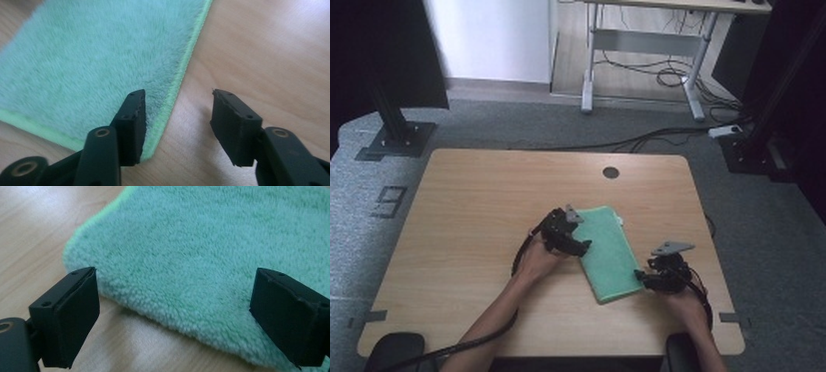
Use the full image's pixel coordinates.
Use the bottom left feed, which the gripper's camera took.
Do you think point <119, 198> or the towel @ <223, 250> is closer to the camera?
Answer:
The towel @ <223, 250>.
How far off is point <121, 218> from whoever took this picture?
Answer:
~137 mm.
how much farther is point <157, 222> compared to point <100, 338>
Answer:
~24 mm.
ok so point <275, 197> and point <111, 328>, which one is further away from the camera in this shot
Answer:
Point <275, 197>.
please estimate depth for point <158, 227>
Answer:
~131 mm.
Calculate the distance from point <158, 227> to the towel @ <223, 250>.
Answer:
~45 mm.
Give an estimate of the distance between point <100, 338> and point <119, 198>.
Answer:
~103 mm.
